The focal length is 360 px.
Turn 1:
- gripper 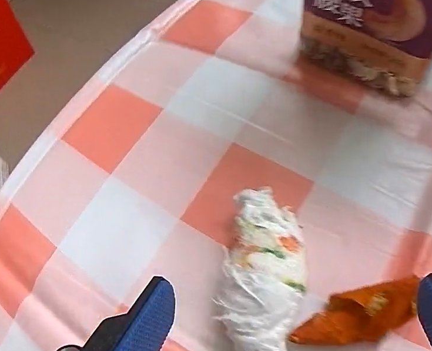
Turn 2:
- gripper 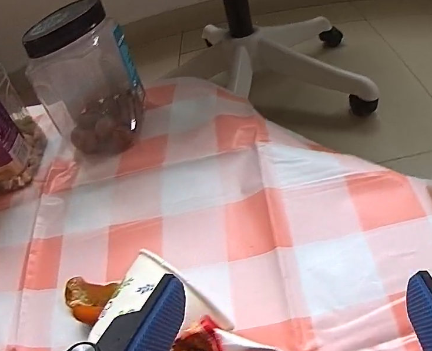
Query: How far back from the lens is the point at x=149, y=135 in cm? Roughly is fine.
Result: ~41 centimeters
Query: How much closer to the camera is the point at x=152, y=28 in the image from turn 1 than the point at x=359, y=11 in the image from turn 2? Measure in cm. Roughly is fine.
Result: 76 centimeters
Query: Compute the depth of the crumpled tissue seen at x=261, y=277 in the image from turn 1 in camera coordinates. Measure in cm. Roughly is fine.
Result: ~15 centimeters
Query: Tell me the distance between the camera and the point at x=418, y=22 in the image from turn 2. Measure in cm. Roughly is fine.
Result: ~94 centimeters
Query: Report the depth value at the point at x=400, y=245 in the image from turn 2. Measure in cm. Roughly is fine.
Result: ~24 centimeters
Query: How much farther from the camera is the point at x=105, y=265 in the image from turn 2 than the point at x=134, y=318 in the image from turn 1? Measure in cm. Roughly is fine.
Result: 22 centimeters
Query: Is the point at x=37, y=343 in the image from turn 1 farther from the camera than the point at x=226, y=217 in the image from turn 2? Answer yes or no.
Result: no
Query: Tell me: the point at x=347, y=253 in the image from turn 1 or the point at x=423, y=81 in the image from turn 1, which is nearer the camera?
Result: the point at x=347, y=253 in the image from turn 1
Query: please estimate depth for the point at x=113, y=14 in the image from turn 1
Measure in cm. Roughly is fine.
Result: ~76 centimeters
